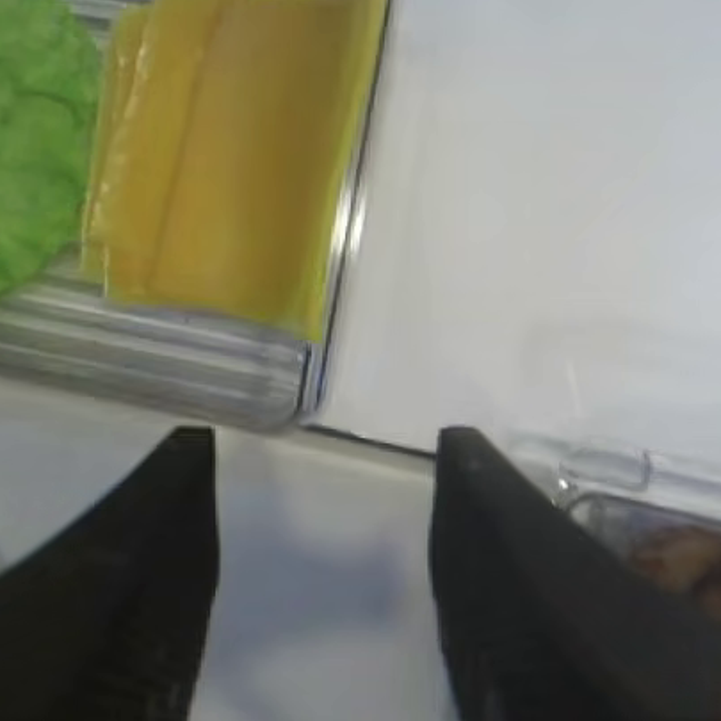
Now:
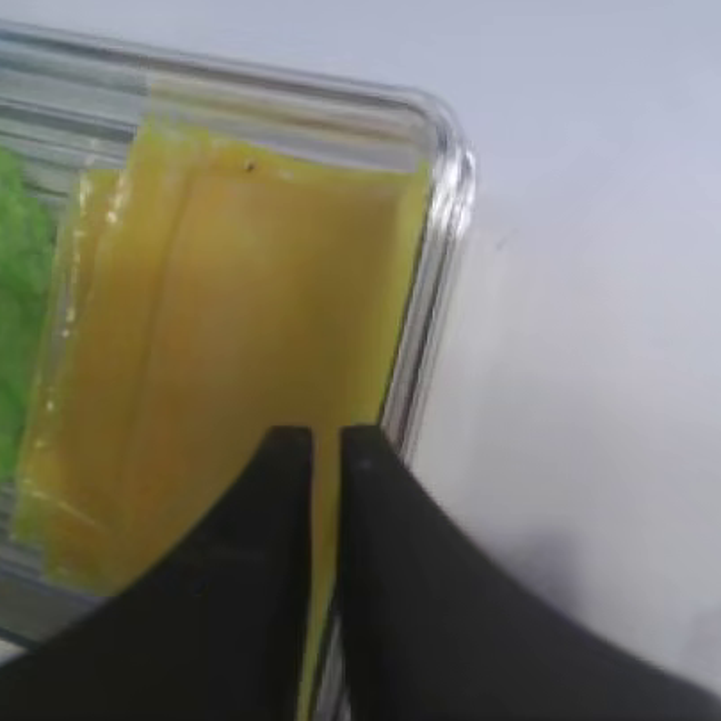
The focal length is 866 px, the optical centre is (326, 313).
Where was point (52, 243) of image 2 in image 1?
[99, 64]
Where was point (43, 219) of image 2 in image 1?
[91, 47]
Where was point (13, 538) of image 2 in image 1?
[75, 283]
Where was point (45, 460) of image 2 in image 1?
[104, 213]
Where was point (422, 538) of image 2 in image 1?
on the gripper
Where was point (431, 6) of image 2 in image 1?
out of view
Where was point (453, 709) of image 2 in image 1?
on the gripper
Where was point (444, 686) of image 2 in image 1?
on the gripper
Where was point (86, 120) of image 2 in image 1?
out of view
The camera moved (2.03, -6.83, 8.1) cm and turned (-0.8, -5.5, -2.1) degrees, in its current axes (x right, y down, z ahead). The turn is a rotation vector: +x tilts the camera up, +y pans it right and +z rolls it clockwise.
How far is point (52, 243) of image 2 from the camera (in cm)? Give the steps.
Match in image 1: (99, 64)
Lens distortion: small
Without the rotation = (99, 64) rotated by (0.8, 5.5, 2.1) degrees = (194, 49)
Parallax in y = 49 - 243 = -194 px
Pixels from centre = 49 - 313 = -264 px
Depth = (focal length × move down - pixels from centre × move ahead) / parallax = (866 × (-6.83) - (-264) × 8.1) / (-194) = (-5914.78 - (-2138.4)) / (-194) = -3776.38 / (-194) = 19.5 cm
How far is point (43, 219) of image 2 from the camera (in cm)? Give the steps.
Match in image 1: (91, 47)
Lens distortion: small
Without the rotation = (91, 47) rotated by (0.8, 5.5, 2.1) degrees = (187, 33)
Parallax in y = 33 - 219 = -186 px
Pixels from centre = 33 - 313 = -280 px
Depth = (focal length × move down - pixels from centre × move ahead) / parallax = (866 × (-6.83) - (-280) × 8.1) / (-186) = (-5914.78 - (-2268)) / (-186) = -3646.78 / (-186) = 19.6 cm
